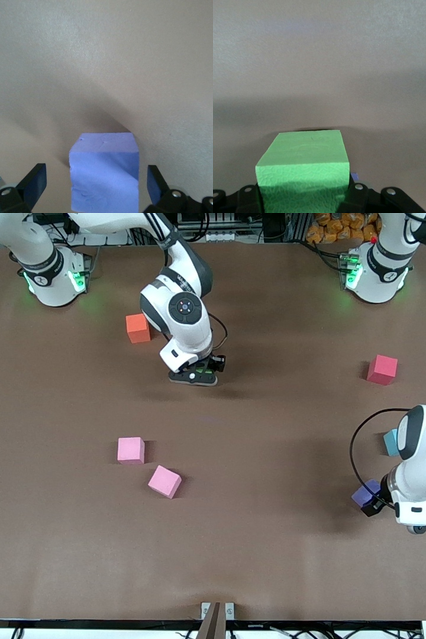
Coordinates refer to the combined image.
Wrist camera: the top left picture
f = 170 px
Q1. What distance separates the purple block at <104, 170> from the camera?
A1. 14.6 cm

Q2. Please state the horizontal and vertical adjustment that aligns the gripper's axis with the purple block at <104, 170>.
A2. right: 0.7 cm and up: 1.1 cm

